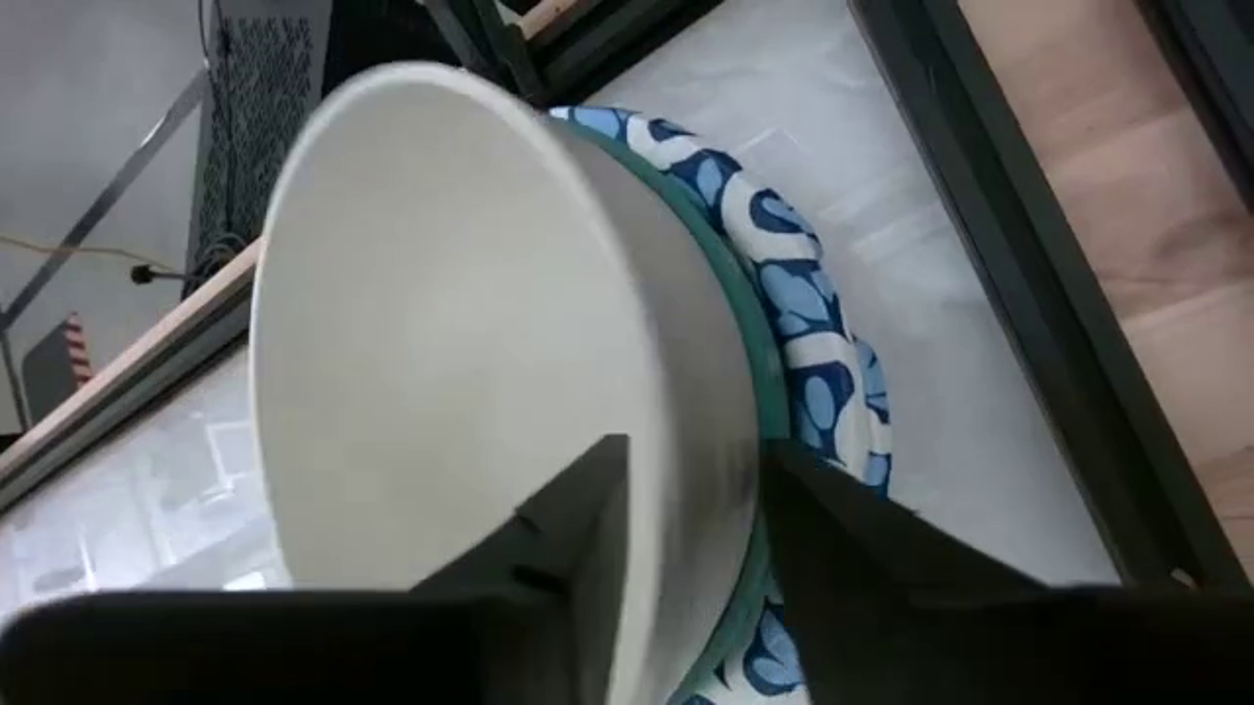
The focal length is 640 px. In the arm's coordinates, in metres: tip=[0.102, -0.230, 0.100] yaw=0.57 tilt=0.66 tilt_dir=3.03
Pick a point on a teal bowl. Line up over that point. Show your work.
Teal bowl: at (771, 394)
Spot straight below the gripper: (700, 467)
Offset right in the image ≈ 0.000 m
Offset up in the image ≈ 0.012 m
Image right, in the arm's axes = (cos(yaw), sin(yaw)) = (cos(0.57), sin(0.57)) = (0.842, 0.540)
Image up, in the arm's axes = (-sin(yaw), cos(yaw)) = (-0.540, 0.842)
Move = offset right × image right + offset up × image up = 0.000 × (0.842, 0.540) + 0.012 × (-0.540, 0.842) = (-0.006, 0.010) m
Goal = tip + move = (0.102, -0.230) + (-0.006, 0.010) = (0.096, -0.220) m
Distance to move = √((-0.006)² + 0.010²) = 0.012 m
Lined up to begin with (within 0.02 m)? 0.012 < 0.02, so yes
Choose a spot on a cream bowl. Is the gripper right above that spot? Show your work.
Cream bowl: at (471, 335)
Spot straight below the gripper: (700, 467)
Offset right in the image ≈ -0.091 m
Offset up in the image ≈ 0.029 m
Image right, in the arm's axes = (cos(yaw), sin(yaw)) = (cos(0.57), sin(0.57)) = (0.842, 0.540)
Image up, in the arm's axes = (-sin(yaw), cos(yaw)) = (-0.540, 0.842)
Move = offset right × image right + offset up × image up = -0.091 × (0.842, 0.540) + 0.029 × (-0.540, 0.842) = (-0.092, -0.025) m
Goal = tip + move = (0.102, -0.230) + (-0.092, -0.025) = (0.010, -0.255) m
Distance to move = √((-0.092)² + (-0.025)²) = 0.095 m
Lined up (within 0.02 m)? 0.095 ≥ 0.02, so no
